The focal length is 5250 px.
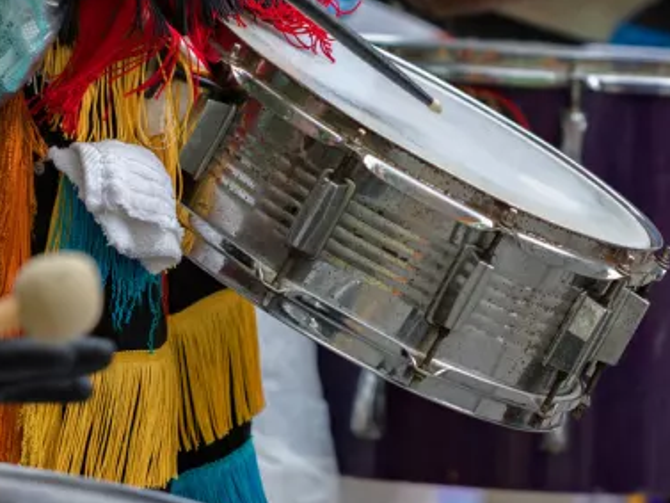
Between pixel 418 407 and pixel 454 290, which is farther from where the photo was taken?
pixel 418 407

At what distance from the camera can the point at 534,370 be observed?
15.3ft

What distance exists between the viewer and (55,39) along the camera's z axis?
4.46m

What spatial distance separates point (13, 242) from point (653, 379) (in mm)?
1979

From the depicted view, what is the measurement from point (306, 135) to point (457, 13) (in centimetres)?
278

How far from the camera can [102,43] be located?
4473 mm

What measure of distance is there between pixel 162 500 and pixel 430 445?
8.98 ft

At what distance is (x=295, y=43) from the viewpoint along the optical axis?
15.5 ft

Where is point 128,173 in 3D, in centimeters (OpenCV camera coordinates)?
(-17, -6, 435)

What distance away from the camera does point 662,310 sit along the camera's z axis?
6.31 metres

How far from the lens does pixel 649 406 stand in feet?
20.6

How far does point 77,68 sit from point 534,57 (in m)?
1.82

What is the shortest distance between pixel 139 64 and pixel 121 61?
0.07 feet

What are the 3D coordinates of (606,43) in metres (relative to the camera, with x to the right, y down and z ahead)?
(0.38, -0.29, 7.34)

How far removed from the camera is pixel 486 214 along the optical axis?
14.6 ft

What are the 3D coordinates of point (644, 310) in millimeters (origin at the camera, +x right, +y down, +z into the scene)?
(281, 53, 4773)

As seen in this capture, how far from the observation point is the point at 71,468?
4396mm

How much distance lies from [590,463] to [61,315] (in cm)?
325

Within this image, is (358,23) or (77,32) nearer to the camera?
(77,32)

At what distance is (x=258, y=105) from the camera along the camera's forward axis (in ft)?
14.7

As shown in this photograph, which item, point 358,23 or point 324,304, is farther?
point 358,23
